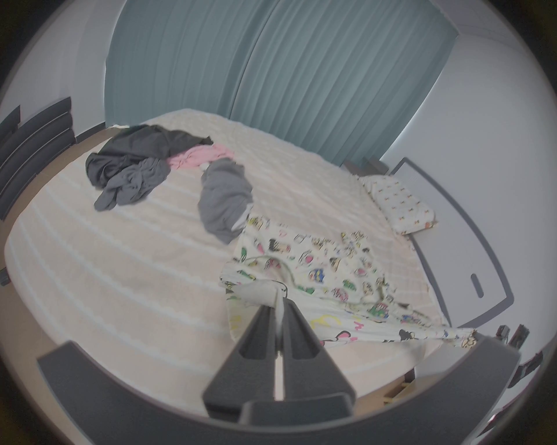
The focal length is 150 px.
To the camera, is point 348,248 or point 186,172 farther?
point 348,248

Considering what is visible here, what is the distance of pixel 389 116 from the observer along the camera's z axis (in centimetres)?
112.4

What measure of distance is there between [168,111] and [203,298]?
180.5cm

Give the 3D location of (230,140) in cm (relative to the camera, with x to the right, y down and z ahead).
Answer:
(-26.1, -45.7, 75.0)

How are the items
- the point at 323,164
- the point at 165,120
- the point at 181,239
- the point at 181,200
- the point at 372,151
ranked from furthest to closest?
the point at 372,151 > the point at 323,164 > the point at 165,120 > the point at 181,200 > the point at 181,239

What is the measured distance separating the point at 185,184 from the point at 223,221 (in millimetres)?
215

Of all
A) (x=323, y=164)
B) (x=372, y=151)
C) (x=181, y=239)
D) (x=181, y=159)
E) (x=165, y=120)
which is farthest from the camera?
(x=372, y=151)

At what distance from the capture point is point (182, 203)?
0.368 meters

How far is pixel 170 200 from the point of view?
0.356m

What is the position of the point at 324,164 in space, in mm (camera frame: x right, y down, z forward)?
(370, -462, 1118)

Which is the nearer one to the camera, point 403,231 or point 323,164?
point 403,231

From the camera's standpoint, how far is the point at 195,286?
257 mm

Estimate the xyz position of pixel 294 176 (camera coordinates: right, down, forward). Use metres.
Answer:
(0.082, -0.224, 0.715)

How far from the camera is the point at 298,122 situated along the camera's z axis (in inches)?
49.79

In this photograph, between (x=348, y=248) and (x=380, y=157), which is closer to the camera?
(x=348, y=248)

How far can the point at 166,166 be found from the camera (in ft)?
1.307

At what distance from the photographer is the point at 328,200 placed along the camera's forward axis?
0.704 m

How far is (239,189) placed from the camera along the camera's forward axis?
0.375m

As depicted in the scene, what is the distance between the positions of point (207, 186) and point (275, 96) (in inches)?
49.42

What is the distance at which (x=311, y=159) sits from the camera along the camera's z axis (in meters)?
1.058

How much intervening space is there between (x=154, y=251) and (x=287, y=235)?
33.5 centimetres

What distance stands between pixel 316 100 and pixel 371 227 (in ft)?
3.982

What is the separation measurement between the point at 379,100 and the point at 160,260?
193.6 centimetres
